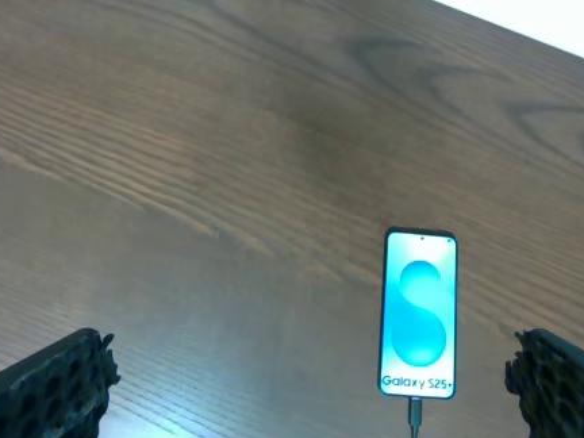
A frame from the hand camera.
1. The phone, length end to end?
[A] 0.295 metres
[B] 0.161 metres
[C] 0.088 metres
[B] 0.161 metres
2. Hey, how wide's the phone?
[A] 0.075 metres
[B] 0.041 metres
[A] 0.075 metres
